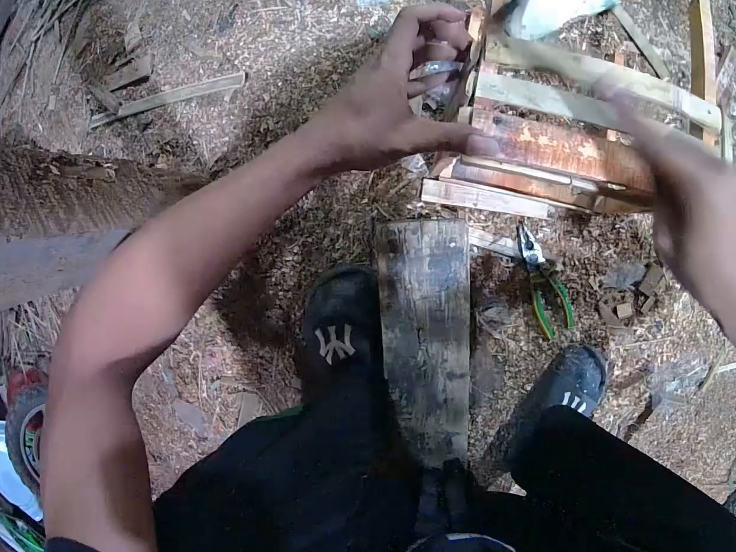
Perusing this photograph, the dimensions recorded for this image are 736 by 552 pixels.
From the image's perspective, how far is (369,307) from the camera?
0.493m

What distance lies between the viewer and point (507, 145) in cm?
22.5

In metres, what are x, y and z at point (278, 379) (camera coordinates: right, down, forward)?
(-0.156, 0.176, 0.593)

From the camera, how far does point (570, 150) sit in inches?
8.56

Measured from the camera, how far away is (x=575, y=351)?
1.565 feet

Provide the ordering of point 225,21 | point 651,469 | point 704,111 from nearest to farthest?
point 704,111, point 651,469, point 225,21

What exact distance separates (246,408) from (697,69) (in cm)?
79.8

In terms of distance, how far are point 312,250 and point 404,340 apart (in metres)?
0.178

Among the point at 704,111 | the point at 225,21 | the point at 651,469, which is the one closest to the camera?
the point at 704,111

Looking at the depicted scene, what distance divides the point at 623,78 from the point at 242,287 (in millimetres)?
543

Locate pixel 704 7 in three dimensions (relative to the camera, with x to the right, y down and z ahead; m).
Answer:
(0.322, -0.273, 0.162)

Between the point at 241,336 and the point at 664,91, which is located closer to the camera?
the point at 664,91

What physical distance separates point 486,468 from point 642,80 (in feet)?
1.953

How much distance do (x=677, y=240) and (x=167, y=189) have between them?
0.430 meters

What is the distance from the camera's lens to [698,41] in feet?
0.593

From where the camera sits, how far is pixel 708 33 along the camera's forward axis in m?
0.169

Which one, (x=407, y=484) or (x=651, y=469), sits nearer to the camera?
(x=651, y=469)

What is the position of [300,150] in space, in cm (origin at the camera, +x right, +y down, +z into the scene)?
(-4.8, -8.5, 23.8)

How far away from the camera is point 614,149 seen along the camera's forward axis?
0.209 meters

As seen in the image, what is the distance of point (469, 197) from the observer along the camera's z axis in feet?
1.529

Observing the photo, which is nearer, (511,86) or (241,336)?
(511,86)

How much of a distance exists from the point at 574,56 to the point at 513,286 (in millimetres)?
341

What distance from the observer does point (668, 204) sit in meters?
0.152
